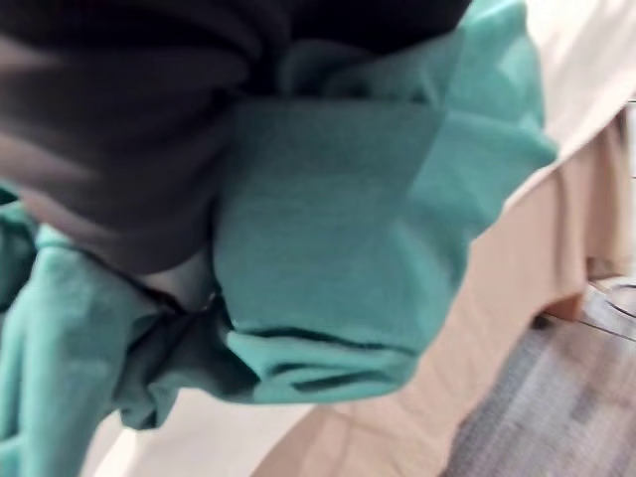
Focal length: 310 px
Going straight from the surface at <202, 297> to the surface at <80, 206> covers 3.9 centimeters.
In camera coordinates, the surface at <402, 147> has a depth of 8.0 centimeters.
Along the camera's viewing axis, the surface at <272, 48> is 6.4 centimeters out.
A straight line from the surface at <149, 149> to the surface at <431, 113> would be 6.7 centimeters long.
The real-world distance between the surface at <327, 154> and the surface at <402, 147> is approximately 2.0 centimeters.
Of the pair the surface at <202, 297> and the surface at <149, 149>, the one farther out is the surface at <202, 297>.
